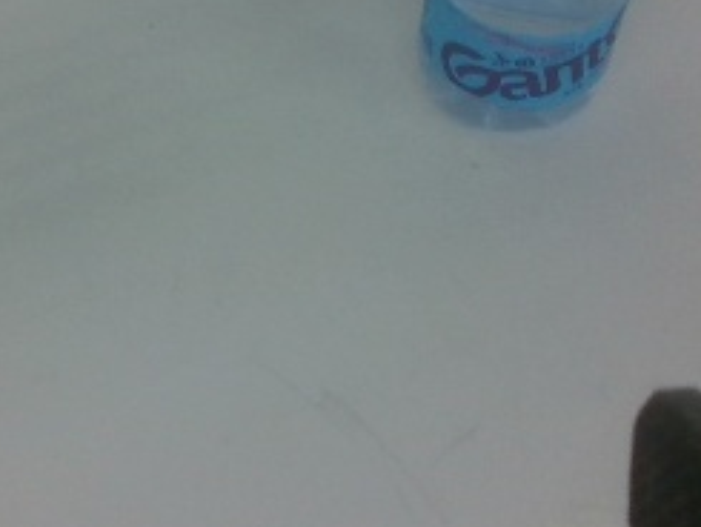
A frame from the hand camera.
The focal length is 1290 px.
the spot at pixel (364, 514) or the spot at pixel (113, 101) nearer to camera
The spot at pixel (364, 514)
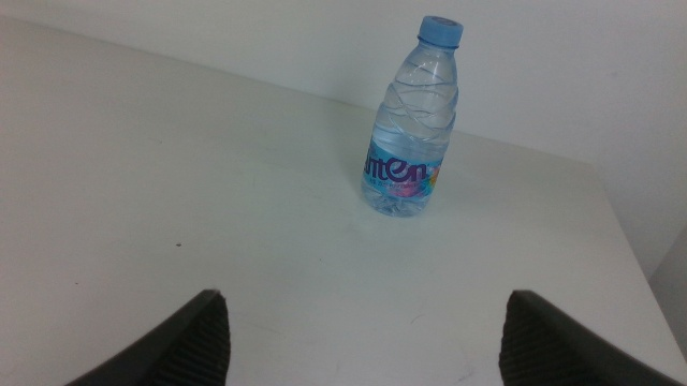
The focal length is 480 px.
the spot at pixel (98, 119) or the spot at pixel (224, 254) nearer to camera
The spot at pixel (224, 254)
